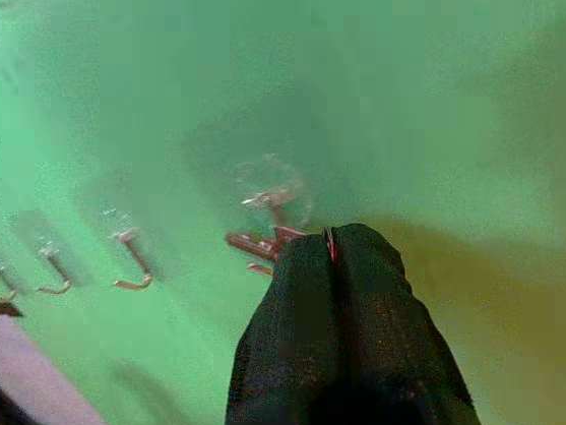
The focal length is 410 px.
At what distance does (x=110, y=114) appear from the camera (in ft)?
0.456

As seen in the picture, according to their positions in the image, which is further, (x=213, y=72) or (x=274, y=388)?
(x=213, y=72)

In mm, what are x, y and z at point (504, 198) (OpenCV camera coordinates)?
(47, -3, 86)

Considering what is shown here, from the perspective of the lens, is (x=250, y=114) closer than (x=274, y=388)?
No

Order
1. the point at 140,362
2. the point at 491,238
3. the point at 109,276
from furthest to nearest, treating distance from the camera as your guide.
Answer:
the point at 140,362
the point at 109,276
the point at 491,238

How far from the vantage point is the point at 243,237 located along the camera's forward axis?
136 mm

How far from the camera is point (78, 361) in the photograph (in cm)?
35.6

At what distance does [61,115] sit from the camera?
156mm

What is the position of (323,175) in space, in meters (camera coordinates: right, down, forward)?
(0.011, -0.010, 0.106)

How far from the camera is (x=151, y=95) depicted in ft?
0.403

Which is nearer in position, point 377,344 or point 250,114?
point 377,344

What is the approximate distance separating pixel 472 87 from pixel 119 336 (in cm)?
25.1

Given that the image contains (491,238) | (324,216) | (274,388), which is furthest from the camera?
(324,216)

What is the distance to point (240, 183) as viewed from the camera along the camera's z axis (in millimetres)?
123

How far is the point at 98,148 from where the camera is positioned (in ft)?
0.508

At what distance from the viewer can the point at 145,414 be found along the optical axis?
0.340m

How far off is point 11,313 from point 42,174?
26.0 centimetres

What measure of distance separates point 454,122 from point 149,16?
0.267ft

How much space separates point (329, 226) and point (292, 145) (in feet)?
0.082

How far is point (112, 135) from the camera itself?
145 mm

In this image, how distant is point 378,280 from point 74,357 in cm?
35.7

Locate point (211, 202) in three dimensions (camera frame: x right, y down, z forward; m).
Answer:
(-0.023, -0.003, 0.135)

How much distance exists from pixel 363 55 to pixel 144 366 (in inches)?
9.94
